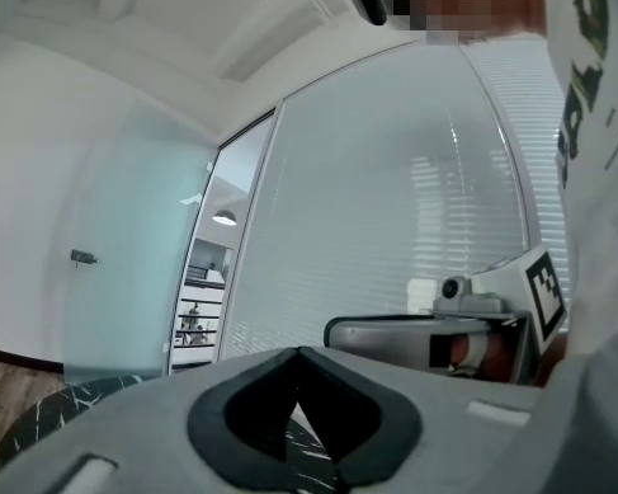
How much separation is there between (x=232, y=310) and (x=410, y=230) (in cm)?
85.2

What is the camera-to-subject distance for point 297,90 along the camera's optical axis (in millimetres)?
1115

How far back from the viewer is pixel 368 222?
606 millimetres

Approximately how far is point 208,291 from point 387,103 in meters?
2.344

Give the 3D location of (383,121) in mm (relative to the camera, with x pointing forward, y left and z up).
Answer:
(662, -298, 496)

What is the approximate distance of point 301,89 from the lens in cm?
109.6

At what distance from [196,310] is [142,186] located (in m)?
1.450

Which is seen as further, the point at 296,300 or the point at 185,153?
the point at 185,153

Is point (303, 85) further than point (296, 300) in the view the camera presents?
Yes

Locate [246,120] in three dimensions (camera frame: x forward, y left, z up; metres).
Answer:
(1.449, 0.523, 1.111)

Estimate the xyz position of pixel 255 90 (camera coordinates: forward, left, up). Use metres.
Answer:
(1.580, 0.506, 1.572)

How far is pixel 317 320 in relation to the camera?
61.5 cm

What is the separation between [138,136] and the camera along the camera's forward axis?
3.793ft

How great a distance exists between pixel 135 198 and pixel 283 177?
130.6 centimetres

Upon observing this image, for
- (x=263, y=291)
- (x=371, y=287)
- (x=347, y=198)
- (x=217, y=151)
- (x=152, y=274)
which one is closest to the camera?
(x=371, y=287)

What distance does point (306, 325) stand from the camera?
0.632 metres

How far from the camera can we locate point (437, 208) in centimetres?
49.1

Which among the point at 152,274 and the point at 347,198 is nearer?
the point at 347,198

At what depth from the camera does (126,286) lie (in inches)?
44.56

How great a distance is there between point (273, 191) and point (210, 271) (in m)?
1.577

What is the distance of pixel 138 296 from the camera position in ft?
3.977

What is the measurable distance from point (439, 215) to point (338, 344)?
535 millimetres

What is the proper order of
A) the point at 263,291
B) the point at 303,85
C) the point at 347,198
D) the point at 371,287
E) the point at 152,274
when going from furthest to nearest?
the point at 152,274, the point at 303,85, the point at 263,291, the point at 347,198, the point at 371,287
